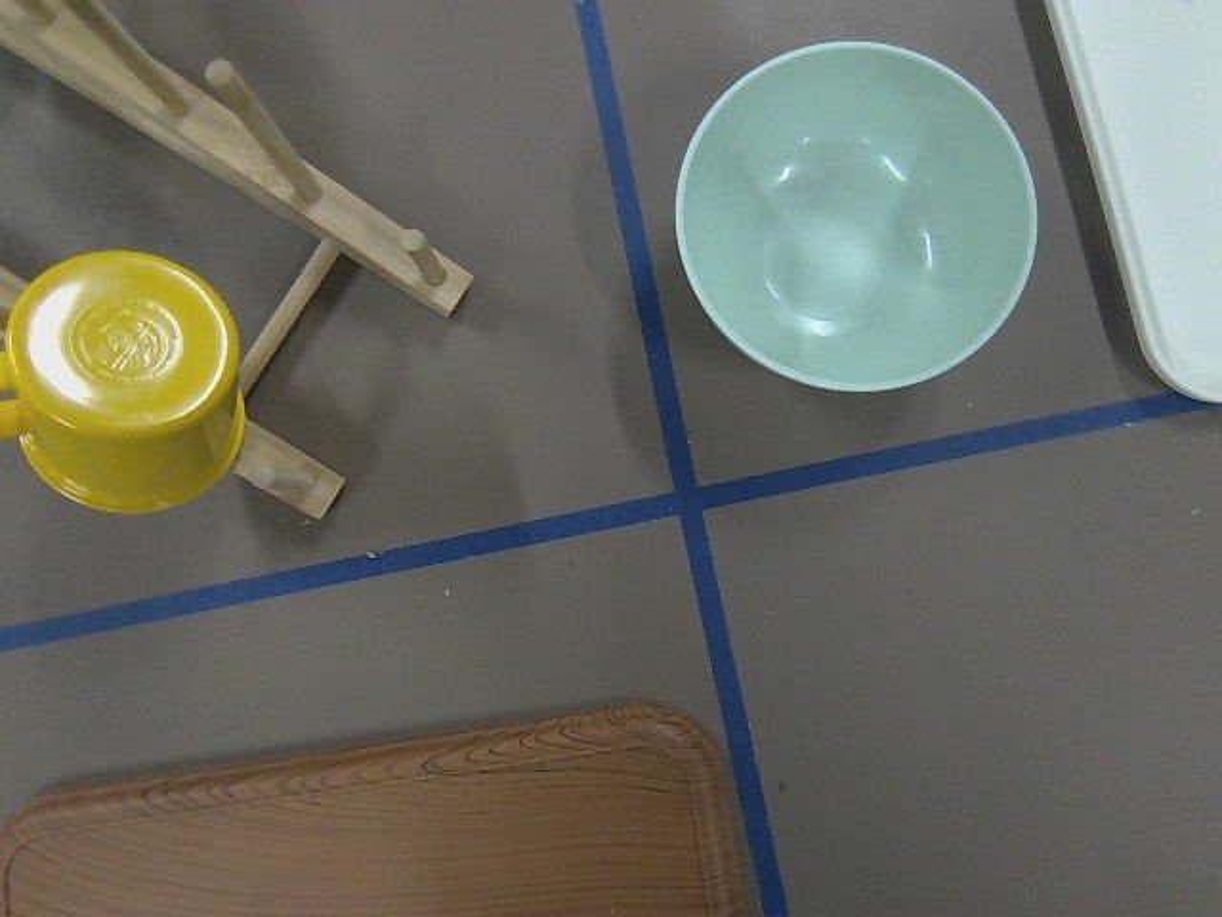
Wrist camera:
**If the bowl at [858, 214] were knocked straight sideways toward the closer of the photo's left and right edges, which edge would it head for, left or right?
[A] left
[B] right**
B

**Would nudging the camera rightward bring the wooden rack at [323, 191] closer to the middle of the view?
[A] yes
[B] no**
B

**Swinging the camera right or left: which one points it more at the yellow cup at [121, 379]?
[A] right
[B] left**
B

